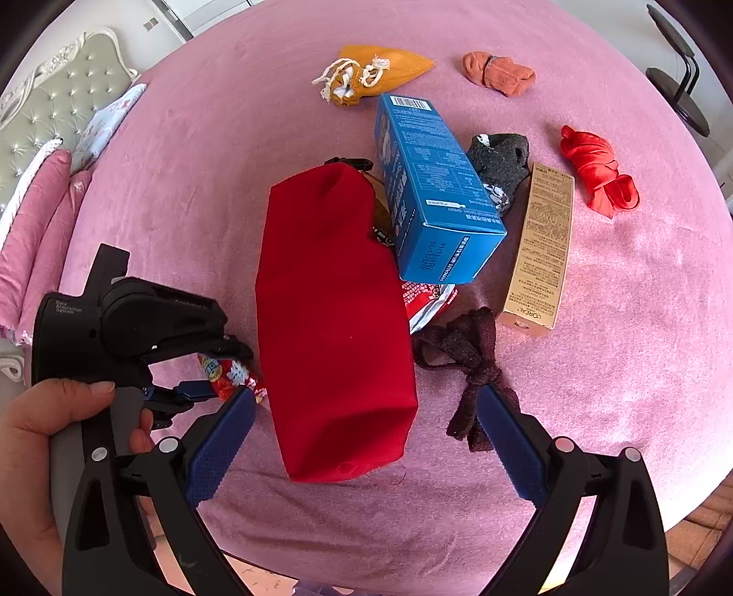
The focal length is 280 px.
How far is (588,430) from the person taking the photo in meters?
0.142

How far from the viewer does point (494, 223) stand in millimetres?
124

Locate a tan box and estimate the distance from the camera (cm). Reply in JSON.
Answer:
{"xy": [540, 248], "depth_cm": 15.4}

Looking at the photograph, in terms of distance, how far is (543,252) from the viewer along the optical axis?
0.153 meters

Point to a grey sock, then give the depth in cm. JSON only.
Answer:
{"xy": [499, 161], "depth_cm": 15.6}

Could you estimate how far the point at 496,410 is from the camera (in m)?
0.093

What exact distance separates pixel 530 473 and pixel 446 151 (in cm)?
17.3

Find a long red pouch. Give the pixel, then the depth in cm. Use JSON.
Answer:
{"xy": [334, 321], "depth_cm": 15.7}

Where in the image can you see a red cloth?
(600, 174)

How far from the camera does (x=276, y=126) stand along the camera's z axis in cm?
29.2

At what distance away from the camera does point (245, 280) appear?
24.7 centimetres

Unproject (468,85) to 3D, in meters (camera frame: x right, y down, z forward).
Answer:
(0.122, -0.262, 0.239)

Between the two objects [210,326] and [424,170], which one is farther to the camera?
[210,326]

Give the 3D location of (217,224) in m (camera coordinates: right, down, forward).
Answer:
(-0.166, -0.093, 0.276)

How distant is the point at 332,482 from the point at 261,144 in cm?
36.6

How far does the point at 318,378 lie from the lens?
0.515ft

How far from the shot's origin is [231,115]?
335mm

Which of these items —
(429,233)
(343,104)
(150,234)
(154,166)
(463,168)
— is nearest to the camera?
(429,233)

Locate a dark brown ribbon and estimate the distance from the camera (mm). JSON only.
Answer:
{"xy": [472, 367], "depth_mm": 160}

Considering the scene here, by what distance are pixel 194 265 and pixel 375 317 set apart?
0.235m

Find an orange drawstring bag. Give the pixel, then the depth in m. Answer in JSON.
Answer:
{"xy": [380, 74], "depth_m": 0.223}

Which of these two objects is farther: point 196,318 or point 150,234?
point 150,234

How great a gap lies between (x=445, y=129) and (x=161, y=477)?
0.242m
